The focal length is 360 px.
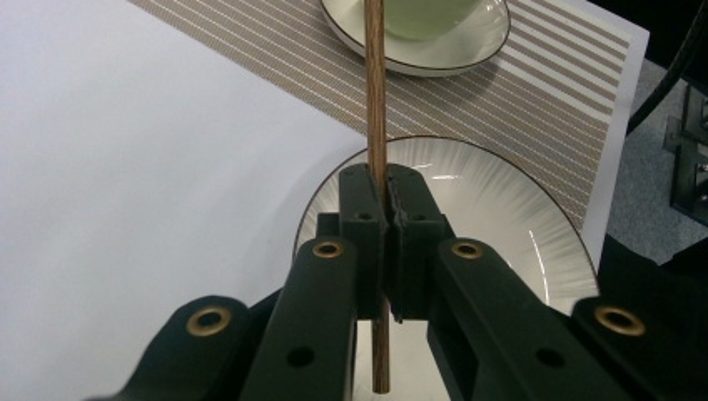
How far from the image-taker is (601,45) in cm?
38.3

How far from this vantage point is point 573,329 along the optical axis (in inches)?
2.46

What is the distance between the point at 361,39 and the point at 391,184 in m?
0.251

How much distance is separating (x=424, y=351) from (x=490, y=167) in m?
0.128

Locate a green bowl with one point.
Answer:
(421, 19)

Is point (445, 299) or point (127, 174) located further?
point (127, 174)

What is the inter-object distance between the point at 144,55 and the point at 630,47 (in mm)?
481

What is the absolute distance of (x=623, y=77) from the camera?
36.8cm

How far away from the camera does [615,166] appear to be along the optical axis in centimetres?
31.6

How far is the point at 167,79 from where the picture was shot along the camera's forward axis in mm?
278

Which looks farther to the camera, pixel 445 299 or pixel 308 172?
pixel 308 172

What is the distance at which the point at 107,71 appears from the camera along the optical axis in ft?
0.894

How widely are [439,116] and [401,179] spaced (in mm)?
208

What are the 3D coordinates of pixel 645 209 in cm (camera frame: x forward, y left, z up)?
(120.8, -98.2, -3.1)

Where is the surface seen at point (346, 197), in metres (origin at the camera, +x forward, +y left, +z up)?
(0.097, 0.002, 0.001)

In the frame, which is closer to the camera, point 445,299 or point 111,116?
point 445,299

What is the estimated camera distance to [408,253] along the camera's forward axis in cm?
8.6

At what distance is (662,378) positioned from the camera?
0.167ft
